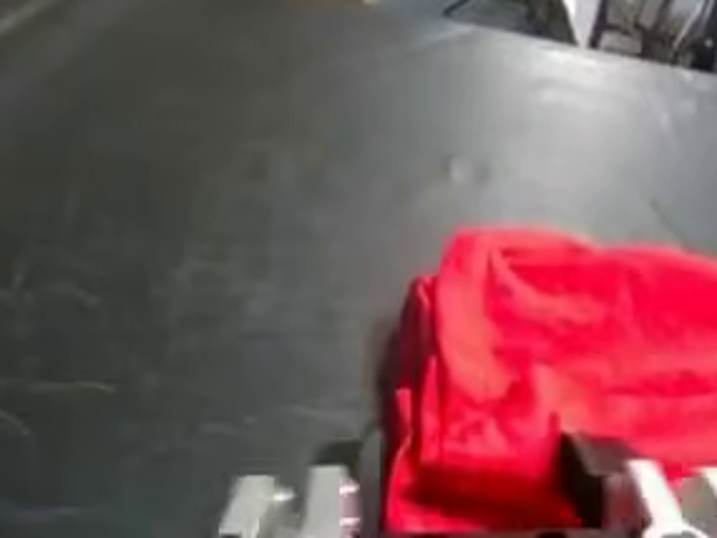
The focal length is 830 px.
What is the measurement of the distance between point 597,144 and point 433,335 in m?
0.218

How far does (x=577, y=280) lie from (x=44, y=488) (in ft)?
0.556

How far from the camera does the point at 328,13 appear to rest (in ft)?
1.746

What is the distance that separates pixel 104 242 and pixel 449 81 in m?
0.246

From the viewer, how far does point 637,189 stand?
0.397 meters

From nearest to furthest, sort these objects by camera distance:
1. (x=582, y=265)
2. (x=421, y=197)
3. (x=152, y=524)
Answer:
(x=152, y=524) → (x=582, y=265) → (x=421, y=197)

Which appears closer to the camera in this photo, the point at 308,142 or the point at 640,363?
the point at 640,363

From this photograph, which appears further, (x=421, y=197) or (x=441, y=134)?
(x=441, y=134)

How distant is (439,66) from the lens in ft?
1.602

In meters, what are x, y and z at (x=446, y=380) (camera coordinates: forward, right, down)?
(0.252, 0.027, 0.034)

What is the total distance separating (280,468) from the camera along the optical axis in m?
0.223

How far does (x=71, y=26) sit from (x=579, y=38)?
286.2 centimetres

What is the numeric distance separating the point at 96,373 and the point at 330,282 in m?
0.087

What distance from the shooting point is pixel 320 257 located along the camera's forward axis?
1.008 ft

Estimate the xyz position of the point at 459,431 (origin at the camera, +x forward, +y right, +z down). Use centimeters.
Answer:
(24.2, 3.0, 4.7)

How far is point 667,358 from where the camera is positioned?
252 millimetres

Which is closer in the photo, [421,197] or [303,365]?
[303,365]

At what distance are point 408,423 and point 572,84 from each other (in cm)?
31.9

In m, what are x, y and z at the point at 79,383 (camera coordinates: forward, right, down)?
(0.238, -0.077, 0.032)

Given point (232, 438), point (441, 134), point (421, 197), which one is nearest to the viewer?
point (232, 438)

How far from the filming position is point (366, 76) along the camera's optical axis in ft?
1.497

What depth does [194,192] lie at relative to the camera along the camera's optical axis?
0.333 metres

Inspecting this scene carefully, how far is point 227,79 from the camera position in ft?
1.407
